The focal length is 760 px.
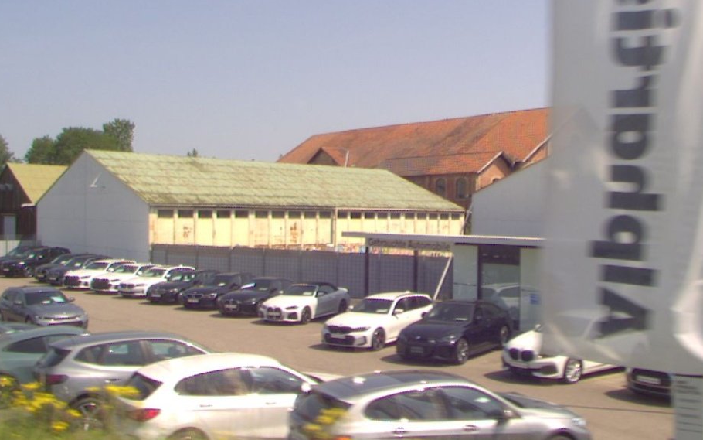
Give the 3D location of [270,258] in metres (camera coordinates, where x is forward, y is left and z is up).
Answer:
(41.40, 4.36, -2.02)

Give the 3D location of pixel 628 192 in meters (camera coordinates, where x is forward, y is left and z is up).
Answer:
(5.57, -2.06, 0.20)

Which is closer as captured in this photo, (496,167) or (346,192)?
(346,192)

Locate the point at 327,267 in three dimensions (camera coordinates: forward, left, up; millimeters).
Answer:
(39355, 1226, -2387)

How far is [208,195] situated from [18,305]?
2539 cm

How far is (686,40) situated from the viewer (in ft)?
17.3

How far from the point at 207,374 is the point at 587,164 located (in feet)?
23.6

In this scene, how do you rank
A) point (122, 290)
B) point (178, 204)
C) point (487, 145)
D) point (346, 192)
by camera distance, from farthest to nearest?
point (487, 145)
point (346, 192)
point (178, 204)
point (122, 290)

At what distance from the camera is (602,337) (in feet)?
18.5

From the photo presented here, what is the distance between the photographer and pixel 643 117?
17.8 ft

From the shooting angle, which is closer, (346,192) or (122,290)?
(122,290)

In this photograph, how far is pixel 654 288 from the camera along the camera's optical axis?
5465 millimetres

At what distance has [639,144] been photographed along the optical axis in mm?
5467

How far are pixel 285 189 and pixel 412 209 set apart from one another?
10.5 meters

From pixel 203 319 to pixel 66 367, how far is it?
17073mm

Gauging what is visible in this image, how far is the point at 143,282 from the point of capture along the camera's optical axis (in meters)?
37.5

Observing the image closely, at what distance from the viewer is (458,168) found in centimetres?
6852

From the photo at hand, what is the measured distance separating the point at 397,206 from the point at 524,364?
43.0 m

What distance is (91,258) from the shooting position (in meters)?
45.8

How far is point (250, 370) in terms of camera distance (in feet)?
37.0

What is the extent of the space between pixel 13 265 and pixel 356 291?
24.8m

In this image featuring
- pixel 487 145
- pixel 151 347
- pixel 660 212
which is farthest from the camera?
pixel 487 145
